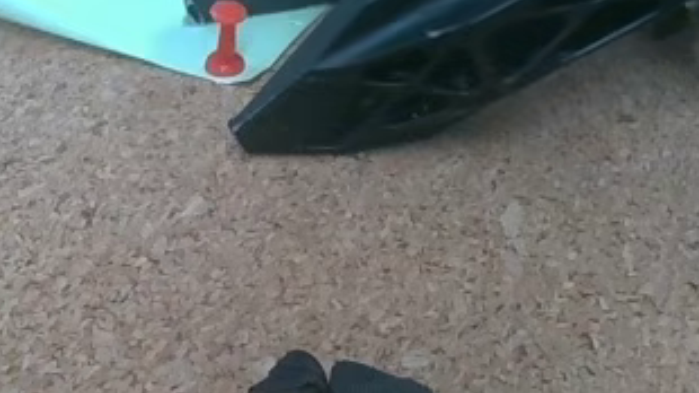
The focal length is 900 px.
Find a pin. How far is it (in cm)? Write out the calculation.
Position in the image: (228, 35)
Edge pixels: (224, 78), (228, 1)
Size in pixels = √((228 − 224)² + (78 − 1)²) = 77 px
Actual size ≈ 1.4 cm
Distance = focal length × actual size ÷ size in pixels = 900 × 1.4 ÷ 77 = 16.4 cm
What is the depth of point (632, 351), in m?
0.115
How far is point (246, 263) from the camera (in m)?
0.131
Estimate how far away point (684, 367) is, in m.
0.113
